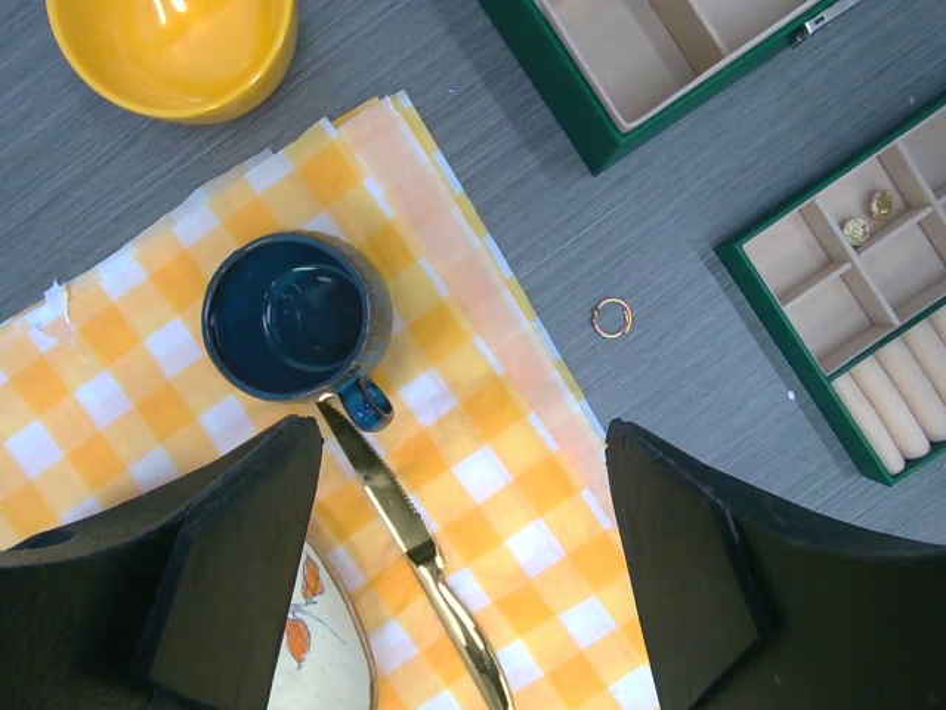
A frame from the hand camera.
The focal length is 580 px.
Query: If the camera had to face the yellow bowl at (172,59) squarely, which way would it rotate, left or right?
1: right 2: left
Result: 2
Query: If the gripper visits the dark blue cup and then comes home, is the outward part of the trip rightward as seen from the wrist camera?
1: no 2: yes
Result: 1
Query: Turning the image 90 degrees counterclockwise, in which half would the dark blue cup land, bottom or top?
1: top 2: bottom
Result: 2
